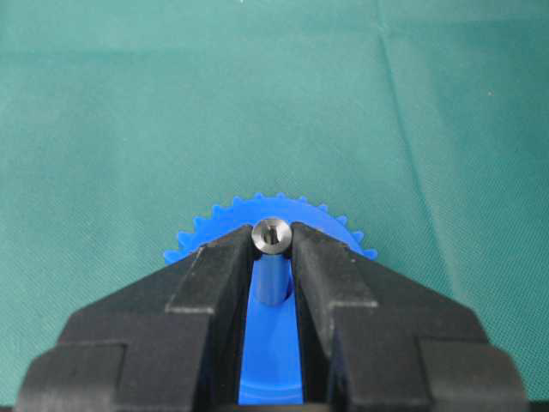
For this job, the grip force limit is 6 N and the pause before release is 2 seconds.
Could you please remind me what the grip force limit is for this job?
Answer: 6 N
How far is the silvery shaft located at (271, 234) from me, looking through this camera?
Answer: 158 mm
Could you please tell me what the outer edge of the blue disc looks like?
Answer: Toothed, like a gear
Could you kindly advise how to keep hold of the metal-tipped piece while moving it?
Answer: Grip it firmly and evenly
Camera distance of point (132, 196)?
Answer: 272 mm
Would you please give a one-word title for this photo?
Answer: Assembly
